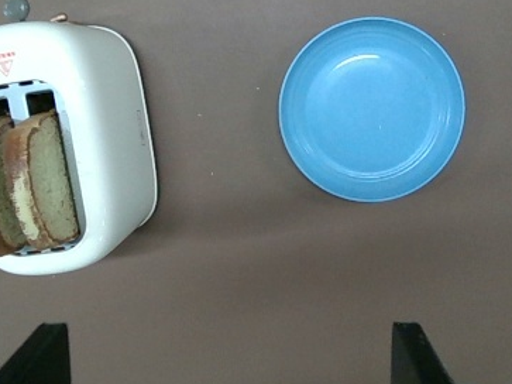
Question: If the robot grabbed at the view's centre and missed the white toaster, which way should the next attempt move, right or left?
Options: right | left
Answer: left

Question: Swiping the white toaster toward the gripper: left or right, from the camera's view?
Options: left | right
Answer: right

